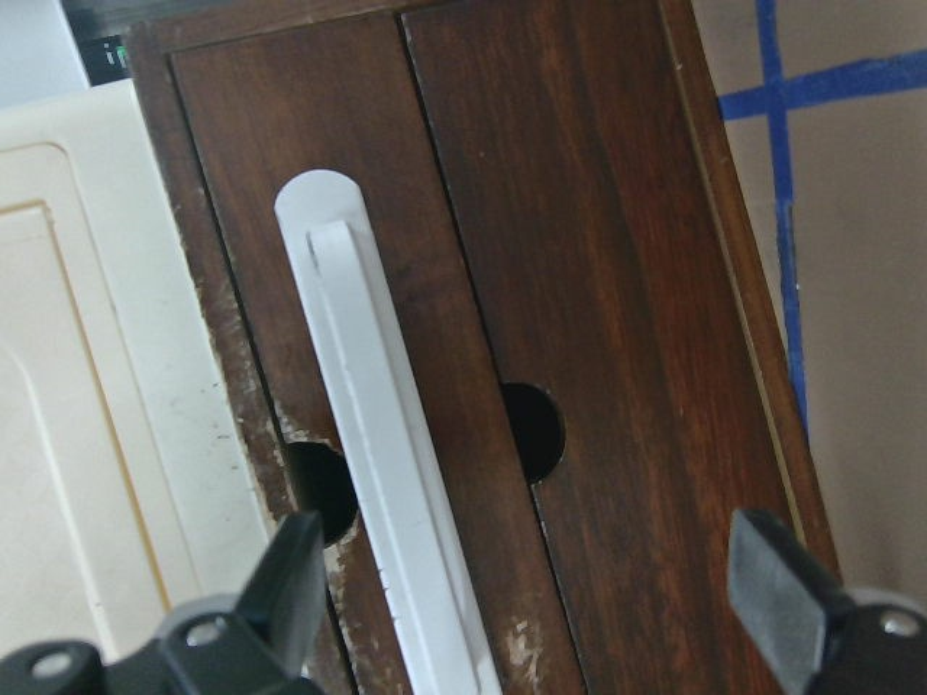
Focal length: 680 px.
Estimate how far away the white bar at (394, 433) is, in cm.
21.3
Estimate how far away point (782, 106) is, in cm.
23.0
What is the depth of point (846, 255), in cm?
22.7
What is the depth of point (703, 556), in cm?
25.9
